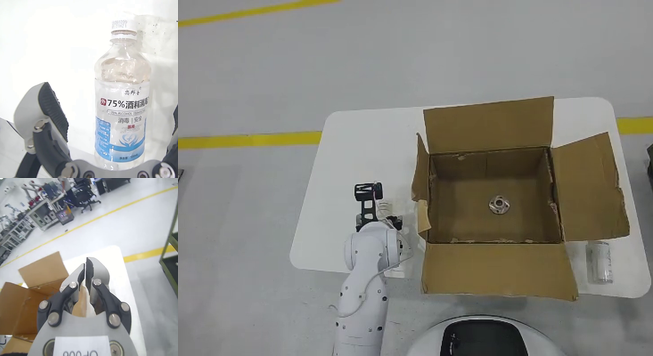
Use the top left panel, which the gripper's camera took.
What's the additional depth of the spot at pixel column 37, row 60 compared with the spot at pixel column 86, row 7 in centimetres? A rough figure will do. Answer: 6 cm
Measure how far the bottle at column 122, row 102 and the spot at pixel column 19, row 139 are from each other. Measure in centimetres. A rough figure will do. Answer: 143 cm
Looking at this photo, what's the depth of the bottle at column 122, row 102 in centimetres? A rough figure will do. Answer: 13 cm
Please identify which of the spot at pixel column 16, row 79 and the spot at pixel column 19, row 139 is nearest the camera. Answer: the spot at pixel column 16, row 79
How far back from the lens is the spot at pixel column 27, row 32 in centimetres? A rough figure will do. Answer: 24 cm
